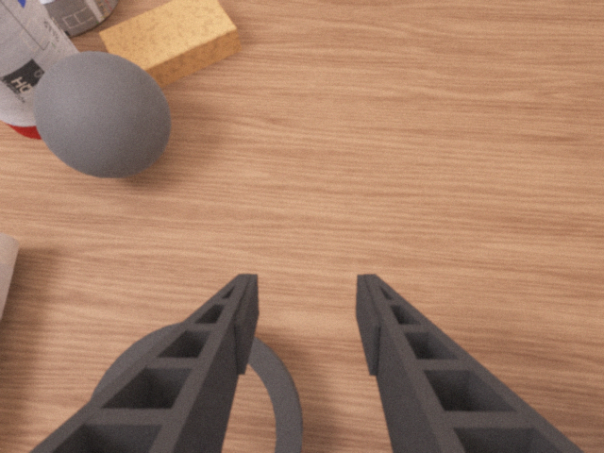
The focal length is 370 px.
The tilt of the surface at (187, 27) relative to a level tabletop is 0 degrees.
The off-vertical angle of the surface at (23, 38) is 0 degrees.
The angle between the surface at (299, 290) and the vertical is 90 degrees.
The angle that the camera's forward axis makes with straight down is 20 degrees.
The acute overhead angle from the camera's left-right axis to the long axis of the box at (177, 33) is 30 degrees.
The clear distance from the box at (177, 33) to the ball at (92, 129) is 0.9 centimetres.
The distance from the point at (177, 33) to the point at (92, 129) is 10.8 centimetres.
